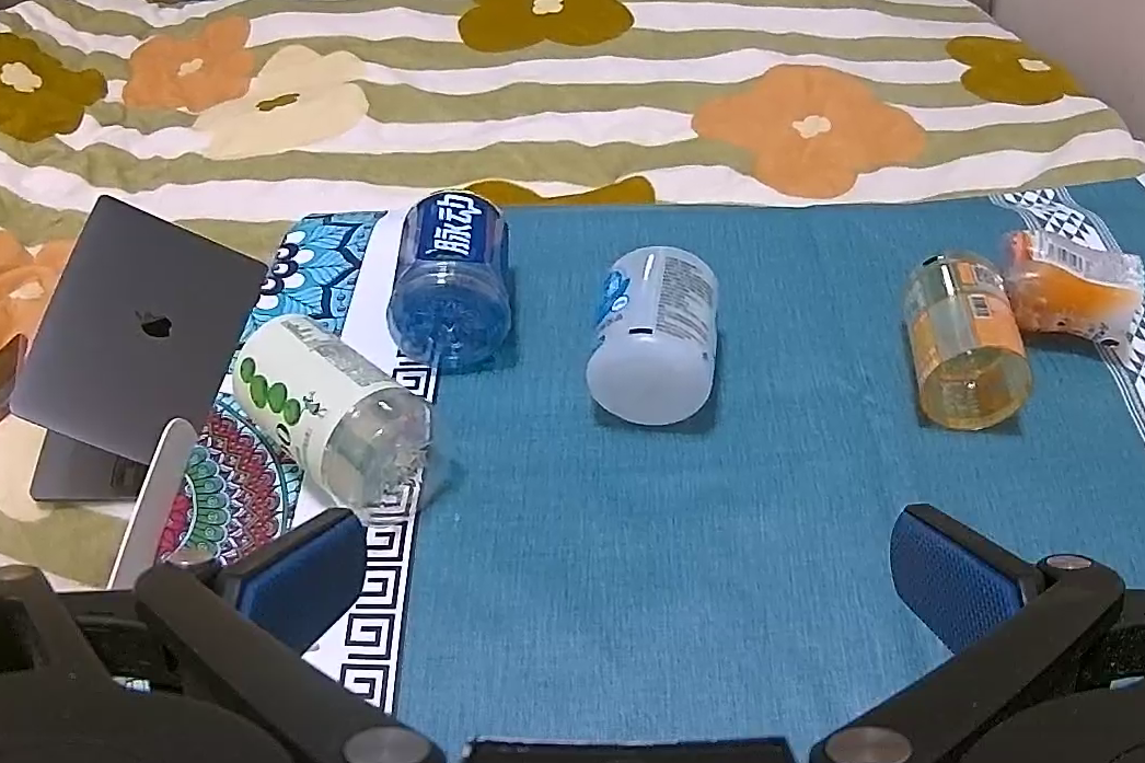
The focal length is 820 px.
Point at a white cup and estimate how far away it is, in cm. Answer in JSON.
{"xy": [654, 336], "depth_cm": 37.2}
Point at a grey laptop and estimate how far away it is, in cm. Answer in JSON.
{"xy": [131, 325], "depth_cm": 63.7}
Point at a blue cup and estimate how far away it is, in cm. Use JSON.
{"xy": [451, 281], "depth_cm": 40.5}
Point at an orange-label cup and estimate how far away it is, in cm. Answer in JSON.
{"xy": [966, 342], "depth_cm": 36.8}
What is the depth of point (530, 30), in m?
1.12
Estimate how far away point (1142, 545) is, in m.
0.34
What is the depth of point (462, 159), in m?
0.92
